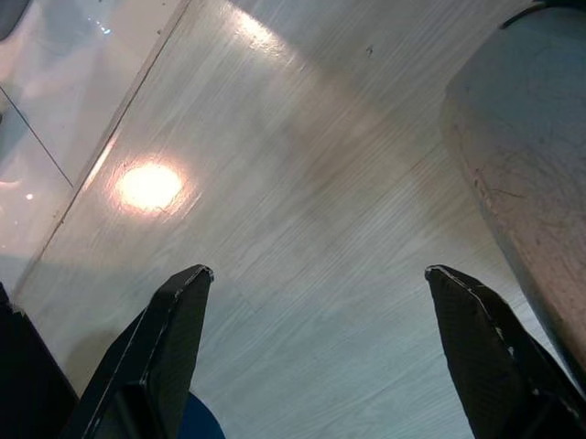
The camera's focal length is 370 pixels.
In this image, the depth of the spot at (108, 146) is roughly 21 inches.
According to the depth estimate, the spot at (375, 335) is 15 inches from the camera.
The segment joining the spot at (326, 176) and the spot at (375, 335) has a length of 7 inches.
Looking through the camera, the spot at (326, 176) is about 15 inches away.
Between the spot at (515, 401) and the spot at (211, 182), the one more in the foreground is the spot at (515, 401).
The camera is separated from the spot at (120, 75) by 20 inches.
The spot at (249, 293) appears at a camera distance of 18 inches.
